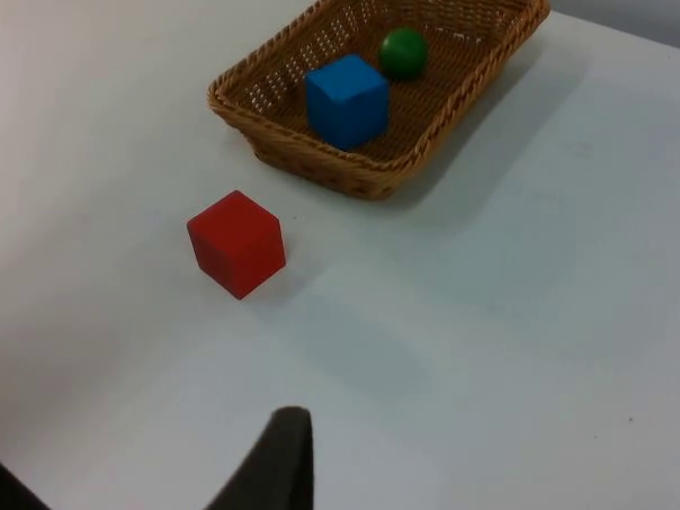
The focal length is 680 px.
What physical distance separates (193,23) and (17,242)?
1.113ft

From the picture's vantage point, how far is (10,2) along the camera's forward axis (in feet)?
2.657

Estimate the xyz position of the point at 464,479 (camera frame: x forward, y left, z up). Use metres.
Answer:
(0.401, -0.073, -0.132)

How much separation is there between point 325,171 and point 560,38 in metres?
0.328

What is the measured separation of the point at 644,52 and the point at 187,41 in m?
0.467

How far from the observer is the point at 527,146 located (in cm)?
60.1

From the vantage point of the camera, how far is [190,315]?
0.491m

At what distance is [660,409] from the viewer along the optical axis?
0.427 metres

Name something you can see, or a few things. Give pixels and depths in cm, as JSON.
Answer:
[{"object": "basket", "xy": [310, 161], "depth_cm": 53.4}, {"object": "red cube", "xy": [238, 244], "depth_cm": 47.1}]

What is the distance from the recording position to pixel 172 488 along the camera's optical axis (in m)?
0.405

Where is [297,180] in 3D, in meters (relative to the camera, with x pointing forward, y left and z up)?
(0.584, 0.036, 0.063)

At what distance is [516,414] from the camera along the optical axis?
0.428m

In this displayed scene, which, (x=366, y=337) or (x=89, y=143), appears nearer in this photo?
(x=366, y=337)

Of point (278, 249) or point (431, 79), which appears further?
point (431, 79)

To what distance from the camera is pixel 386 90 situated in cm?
56.4

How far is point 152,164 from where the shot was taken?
60.5 cm

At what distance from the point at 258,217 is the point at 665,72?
43.6 cm

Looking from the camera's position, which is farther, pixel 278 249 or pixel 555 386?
pixel 278 249
